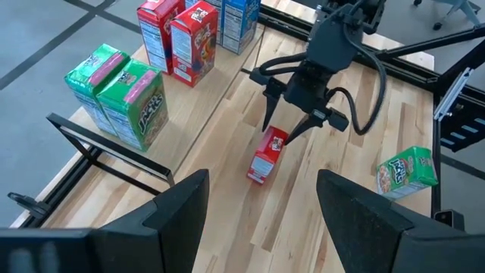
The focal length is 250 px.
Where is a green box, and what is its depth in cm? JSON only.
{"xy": [406, 174], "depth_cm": 49.3}
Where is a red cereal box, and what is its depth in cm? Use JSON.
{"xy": [157, 11], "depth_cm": 35.9}
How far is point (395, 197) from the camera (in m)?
0.55
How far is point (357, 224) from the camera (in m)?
0.07
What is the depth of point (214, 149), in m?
0.56
